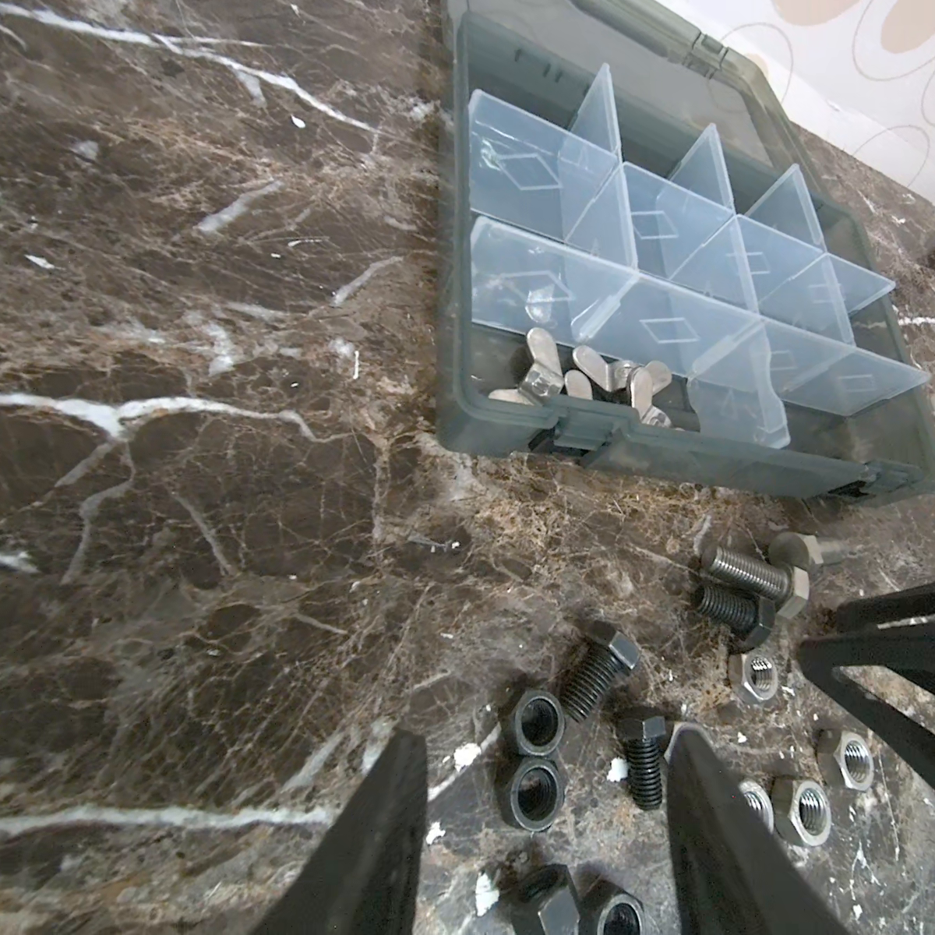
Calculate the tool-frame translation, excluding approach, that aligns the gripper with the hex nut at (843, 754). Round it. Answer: 14 centimeters right and 14 centimeters down
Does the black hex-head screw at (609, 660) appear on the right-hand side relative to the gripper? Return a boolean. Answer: true
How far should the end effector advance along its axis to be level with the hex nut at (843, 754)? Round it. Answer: about 10 centimeters
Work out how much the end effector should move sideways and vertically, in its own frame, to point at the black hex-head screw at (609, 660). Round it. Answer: 3 centimeters right and 7 centimeters down
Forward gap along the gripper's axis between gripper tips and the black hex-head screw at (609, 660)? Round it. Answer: about 9 centimeters
